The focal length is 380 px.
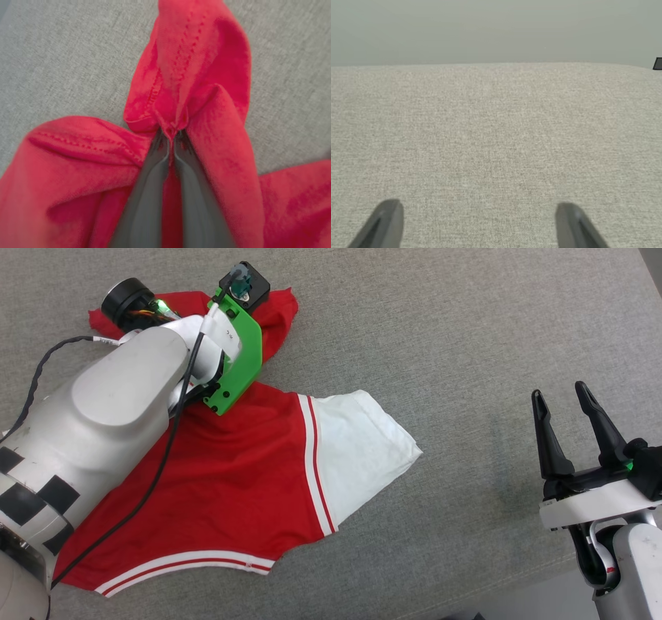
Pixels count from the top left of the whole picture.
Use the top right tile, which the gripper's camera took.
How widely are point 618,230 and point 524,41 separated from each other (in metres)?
0.410

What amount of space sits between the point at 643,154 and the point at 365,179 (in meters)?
0.194

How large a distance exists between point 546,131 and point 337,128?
0.156m

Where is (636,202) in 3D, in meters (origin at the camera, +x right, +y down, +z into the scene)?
(0.086, 0.049, 0.236)

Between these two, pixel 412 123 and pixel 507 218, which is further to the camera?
pixel 412 123

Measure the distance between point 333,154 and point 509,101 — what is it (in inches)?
5.99

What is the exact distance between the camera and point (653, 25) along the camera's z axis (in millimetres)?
582

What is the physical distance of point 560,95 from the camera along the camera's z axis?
1.148 ft

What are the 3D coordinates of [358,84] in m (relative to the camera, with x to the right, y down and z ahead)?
(-0.126, -0.036, 0.345)

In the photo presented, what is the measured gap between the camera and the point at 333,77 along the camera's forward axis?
0.361 m

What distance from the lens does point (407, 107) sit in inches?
12.22

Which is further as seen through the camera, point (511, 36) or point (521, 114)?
point (511, 36)

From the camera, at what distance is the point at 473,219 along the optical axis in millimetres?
210

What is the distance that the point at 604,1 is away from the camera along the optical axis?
559 mm

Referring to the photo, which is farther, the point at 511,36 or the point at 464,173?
the point at 511,36

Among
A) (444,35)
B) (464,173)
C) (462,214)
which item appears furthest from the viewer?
(444,35)

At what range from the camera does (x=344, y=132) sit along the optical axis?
271 mm

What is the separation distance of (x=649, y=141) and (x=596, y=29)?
12.57 inches

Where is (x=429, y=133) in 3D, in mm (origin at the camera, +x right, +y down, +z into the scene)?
(-49, 8, 277)

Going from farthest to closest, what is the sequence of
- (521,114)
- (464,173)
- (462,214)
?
(521,114), (464,173), (462,214)

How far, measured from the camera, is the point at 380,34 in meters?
0.552

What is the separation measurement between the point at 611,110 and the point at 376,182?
20.5 centimetres

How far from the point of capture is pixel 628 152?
0.924 feet
